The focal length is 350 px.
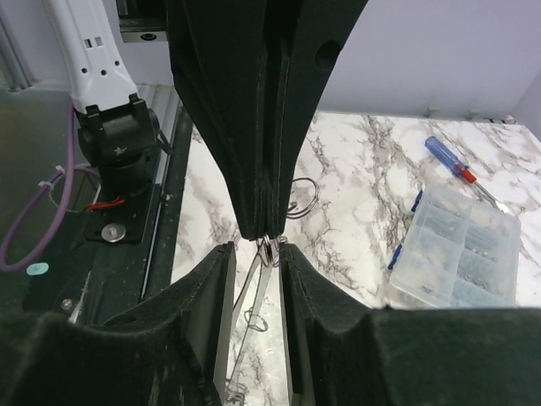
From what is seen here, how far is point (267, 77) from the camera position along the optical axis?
10.4 cm

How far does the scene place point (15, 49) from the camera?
61.3 centimetres

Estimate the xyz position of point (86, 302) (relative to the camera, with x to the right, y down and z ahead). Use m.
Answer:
(-0.206, 0.111, 0.382)

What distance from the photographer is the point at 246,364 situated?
0.356m

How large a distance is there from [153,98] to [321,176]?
36.3cm

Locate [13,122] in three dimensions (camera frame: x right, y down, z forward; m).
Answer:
(-0.433, -0.136, 0.577)

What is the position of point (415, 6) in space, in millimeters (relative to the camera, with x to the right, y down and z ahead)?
(260, -351, 618)

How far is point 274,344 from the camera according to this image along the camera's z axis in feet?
1.224

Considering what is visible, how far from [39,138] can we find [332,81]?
548mm

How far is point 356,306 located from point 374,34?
2.258 feet

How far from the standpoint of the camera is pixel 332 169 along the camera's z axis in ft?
1.909

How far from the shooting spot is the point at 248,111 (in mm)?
107

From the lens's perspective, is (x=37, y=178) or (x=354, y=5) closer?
(x=354, y=5)

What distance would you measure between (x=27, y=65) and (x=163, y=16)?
2.235ft

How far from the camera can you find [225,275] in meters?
0.121

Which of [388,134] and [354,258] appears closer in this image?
[354,258]

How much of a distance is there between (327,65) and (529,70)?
85.2 centimetres

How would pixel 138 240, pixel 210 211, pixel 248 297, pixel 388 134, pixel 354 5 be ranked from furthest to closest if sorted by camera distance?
pixel 388 134 > pixel 210 211 > pixel 138 240 > pixel 248 297 > pixel 354 5

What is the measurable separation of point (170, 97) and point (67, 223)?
334 mm

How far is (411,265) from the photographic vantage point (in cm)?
42.1

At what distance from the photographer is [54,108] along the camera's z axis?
615mm

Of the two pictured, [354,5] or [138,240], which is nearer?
[354,5]

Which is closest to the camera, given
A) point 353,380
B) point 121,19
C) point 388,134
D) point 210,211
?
point 353,380
